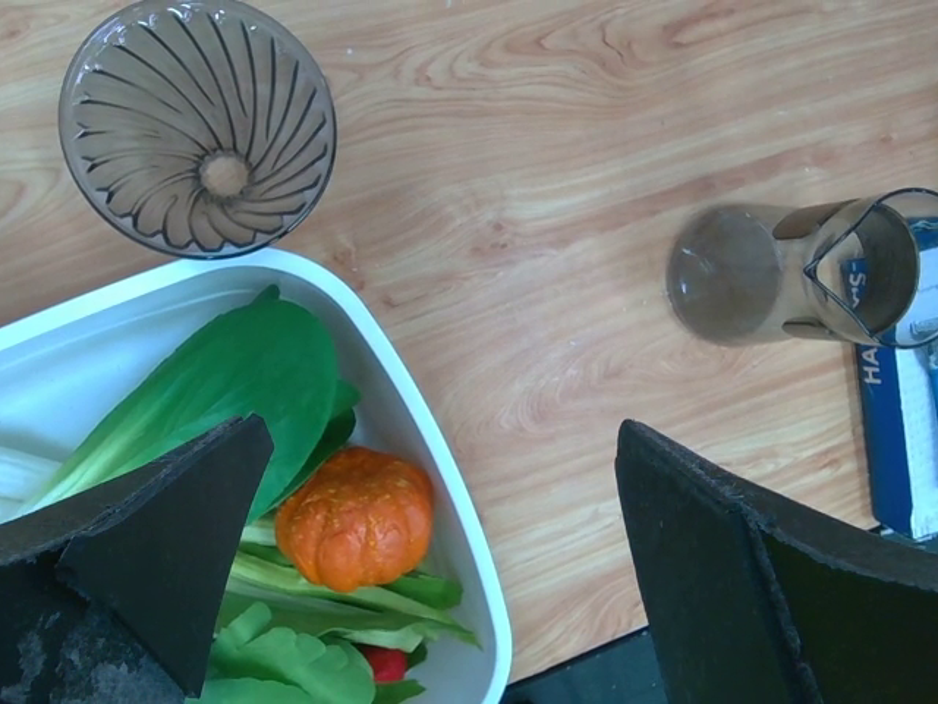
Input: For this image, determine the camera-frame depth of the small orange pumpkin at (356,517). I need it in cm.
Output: I'd say 29.5 centimeters.
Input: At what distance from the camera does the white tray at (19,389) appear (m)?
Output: It's 0.323 meters away.
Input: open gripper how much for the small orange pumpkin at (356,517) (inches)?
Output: About 3.0 inches across.
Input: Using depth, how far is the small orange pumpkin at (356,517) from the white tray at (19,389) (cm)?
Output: Estimated: 18.8 centimeters.
